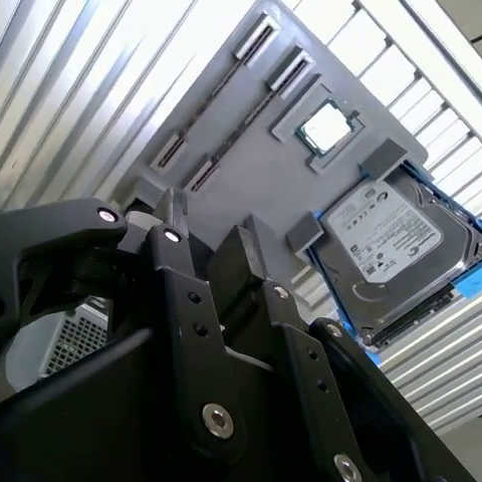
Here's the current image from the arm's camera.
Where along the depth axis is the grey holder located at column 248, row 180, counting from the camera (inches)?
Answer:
14.5 in
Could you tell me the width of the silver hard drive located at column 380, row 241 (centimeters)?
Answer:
10.1 cm
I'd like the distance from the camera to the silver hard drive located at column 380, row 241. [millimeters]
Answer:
303 mm
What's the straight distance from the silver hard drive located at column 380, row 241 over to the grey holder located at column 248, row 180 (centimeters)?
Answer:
12.5 cm
